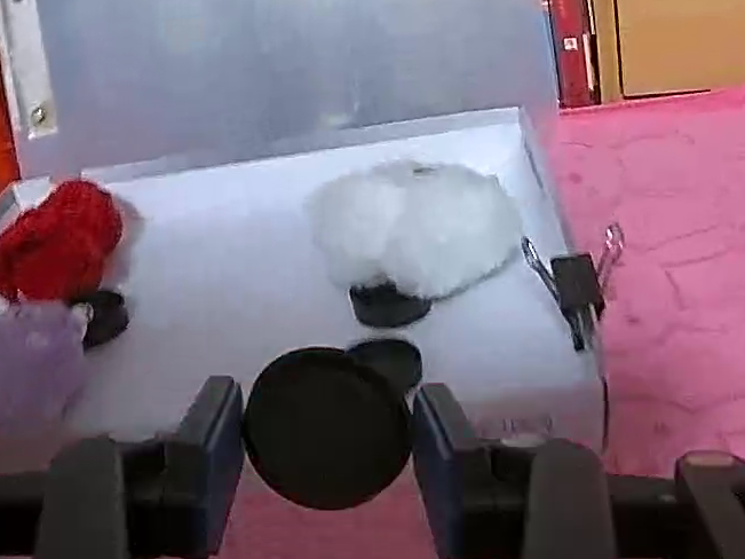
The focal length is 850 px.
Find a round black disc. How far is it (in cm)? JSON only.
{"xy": [325, 425], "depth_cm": 13.1}
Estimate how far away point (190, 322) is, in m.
0.37
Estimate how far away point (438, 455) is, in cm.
10.5
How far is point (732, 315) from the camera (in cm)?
30.6
